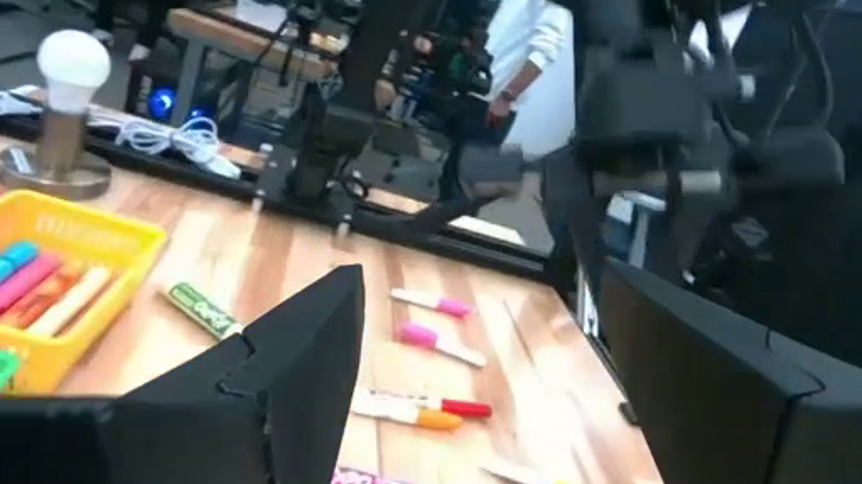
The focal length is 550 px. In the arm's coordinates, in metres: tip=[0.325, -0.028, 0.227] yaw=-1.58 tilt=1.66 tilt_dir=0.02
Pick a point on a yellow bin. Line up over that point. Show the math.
Yellow bin: pixel (76, 231)
Where the gripper would land: below the image
Error right in the image: about -0.253 m
Error up in the image: about 0.299 m
Image right, in the arm's axes = (cos(yaw), sin(yaw)) = (cos(-1.58), sin(-1.58)) = (-0.009, -1.000)
Image up, in the arm's axes = (-sin(yaw), cos(yaw)) = (1.000, -0.009)
Move = error right * image right + error up * image up = -0.253 * (-0.009, -1.000) + 0.299 * (1.000, -0.009) = (0.301, 0.250) m
New position = tip + move = (0.325, -0.028) + (0.301, 0.250) = (0.626, 0.222) m
Distance to move = sqrt(0.301^2 + 0.250^2) = 0.391 m
Lined up before moving (within 0.02 m)? 0.391 >= 0.02, so no
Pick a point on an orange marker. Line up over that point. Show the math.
Orange marker: pixel (66, 277)
Where the gripper would land: below the image
Error right in the image: about -0.240 m
Error up in the image: about 0.271 m
Image right, in the arm's axes = (cos(yaw), sin(yaw)) = (cos(-1.58), sin(-1.58)) = (-0.009, -1.000)
Image up, in the arm's axes = (-sin(yaw), cos(yaw)) = (1.000, -0.009)
Move = error right * image right + error up * image up = -0.240 * (-0.009, -1.000) + 0.271 * (1.000, -0.009) = (0.273, 0.238) m
New position = tip + move = (0.325, -0.028) + (0.273, 0.238) = (0.598, 0.210) m
Distance to move = sqrt(0.273^2 + 0.238^2) = 0.362 m
Lined up before moving (within 0.02 m)? 0.362 >= 0.02, so no
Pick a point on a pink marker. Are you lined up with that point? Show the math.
Pink marker: pixel (414, 334)
Where the gripper would land: below the image
Error right in the image: about 0.031 m
Error up in the image: about 0.366 m
Image right, in the arm's axes = (cos(yaw), sin(yaw)) = (cos(-1.58), sin(-1.58)) = (-0.009, -1.000)
Image up, in the arm's axes = (-sin(yaw), cos(yaw)) = (1.000, -0.009)
Move = error right * image right + error up * image up = 0.031 * (-0.009, -1.000) + 0.366 * (1.000, -0.009) = (0.366, -0.034) m
New position = tip + move = (0.325, -0.028) + (0.366, -0.034) = (0.691, -0.062) m
Distance to move = sqrt(0.366^2 + (-0.034)^2) = 0.368 m
Lined up (within 0.02 m)? 0.368 >= 0.02, so no
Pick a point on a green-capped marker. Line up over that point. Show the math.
Green-capped marker: pixel (189, 301)
Where the gripper would land: below the image
Error right in the image: about -0.157 m
Error up in the image: about 0.298 m
Image right, in the arm's axes = (cos(yaw), sin(yaw)) = (cos(-1.58), sin(-1.58)) = (-0.009, -1.000)
Image up, in the arm's axes = (-sin(yaw), cos(yaw)) = (1.000, -0.009)
Move = error right * image right + error up * image up = -0.157 * (-0.009, -1.000) + 0.298 * (1.000, -0.009) = (0.299, 0.154) m
New position = tip + move = (0.325, -0.028) + (0.299, 0.154) = (0.624, 0.126) m
Distance to move = sqrt(0.299^2 + 0.154^2) = 0.336 m
Lined up before moving (within 0.02 m)? 0.336 >= 0.02, so no
